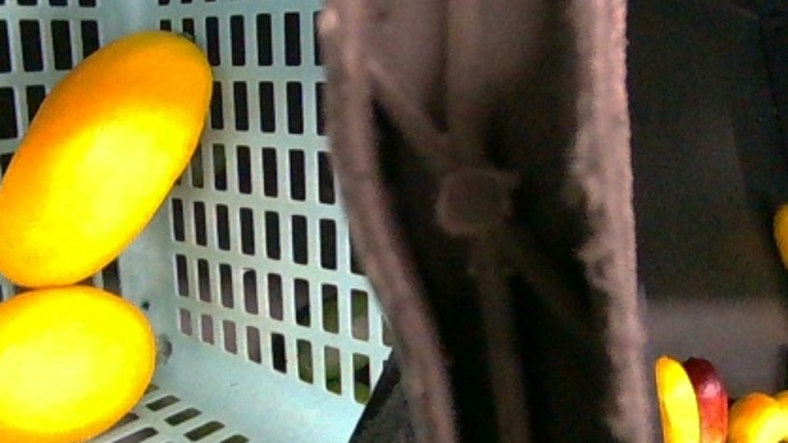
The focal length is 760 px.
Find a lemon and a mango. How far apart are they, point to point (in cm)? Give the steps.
Lemon: at (46, 366), depth: about 27.5 cm
Mango: at (102, 161), depth: about 27.1 cm
Offset across the image: about 7.8 cm
Depth offset = 27.5 - 27.1 = 0.4 cm
Straight-line distance = sqrt(offset across the image^2 + depth offset^2) = sqrt(7.8^2 + 0.4^2) = 7.8 cm
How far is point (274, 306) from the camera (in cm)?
31.8
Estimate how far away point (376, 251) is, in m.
0.08
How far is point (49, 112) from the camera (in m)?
0.28
